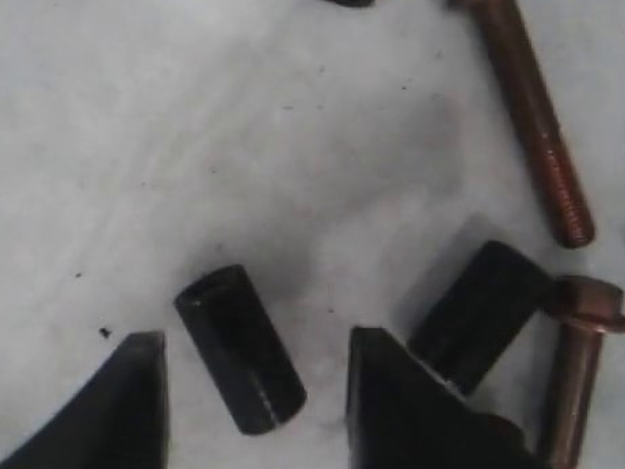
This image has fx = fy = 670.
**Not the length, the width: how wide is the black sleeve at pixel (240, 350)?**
1.6cm

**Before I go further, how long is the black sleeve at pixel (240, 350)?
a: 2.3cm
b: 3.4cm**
b

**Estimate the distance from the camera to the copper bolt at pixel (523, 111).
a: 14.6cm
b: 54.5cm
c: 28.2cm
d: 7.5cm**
a

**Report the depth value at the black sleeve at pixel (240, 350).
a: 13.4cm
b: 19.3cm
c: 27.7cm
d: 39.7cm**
a

